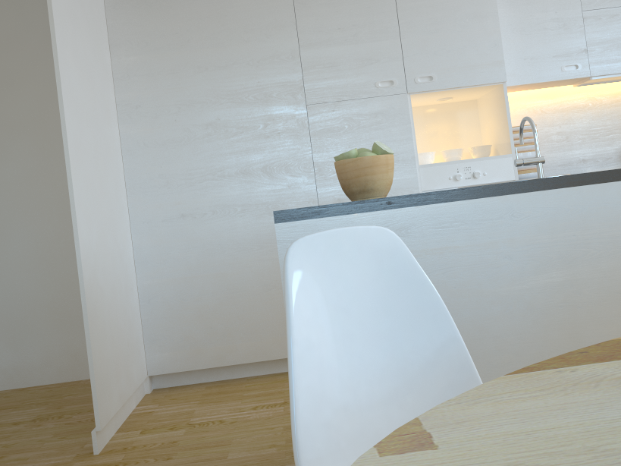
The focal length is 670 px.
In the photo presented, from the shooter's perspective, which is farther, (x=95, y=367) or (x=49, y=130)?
(x=49, y=130)

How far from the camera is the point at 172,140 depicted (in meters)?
3.88

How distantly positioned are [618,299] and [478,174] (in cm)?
187

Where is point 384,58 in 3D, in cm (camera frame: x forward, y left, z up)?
(391, -43, 103)

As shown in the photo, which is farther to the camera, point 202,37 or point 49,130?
point 49,130

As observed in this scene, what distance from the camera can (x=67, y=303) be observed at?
14.8ft

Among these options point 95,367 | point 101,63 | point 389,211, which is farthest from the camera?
point 101,63

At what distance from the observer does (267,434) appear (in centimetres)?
295

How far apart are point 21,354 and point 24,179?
116 centimetres

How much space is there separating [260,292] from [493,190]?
6.72 feet

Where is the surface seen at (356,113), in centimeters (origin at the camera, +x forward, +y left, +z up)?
(391, -27, 70)

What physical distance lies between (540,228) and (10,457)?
2.50 metres

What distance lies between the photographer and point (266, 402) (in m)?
3.44

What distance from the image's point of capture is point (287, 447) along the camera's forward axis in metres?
2.76

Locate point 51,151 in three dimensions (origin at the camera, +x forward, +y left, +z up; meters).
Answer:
(4.46, 1.73, 0.55)

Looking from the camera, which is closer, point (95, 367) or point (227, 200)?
point (95, 367)

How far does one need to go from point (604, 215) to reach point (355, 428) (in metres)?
1.37

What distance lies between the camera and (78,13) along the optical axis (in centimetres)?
329

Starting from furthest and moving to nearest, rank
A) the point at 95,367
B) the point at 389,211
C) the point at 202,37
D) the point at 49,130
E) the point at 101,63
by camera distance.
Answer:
the point at 49,130, the point at 202,37, the point at 101,63, the point at 95,367, the point at 389,211

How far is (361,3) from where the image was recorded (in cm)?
389

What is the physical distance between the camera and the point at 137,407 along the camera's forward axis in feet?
12.0

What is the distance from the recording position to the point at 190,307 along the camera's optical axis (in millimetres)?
3920

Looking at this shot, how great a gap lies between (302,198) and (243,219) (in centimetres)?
36
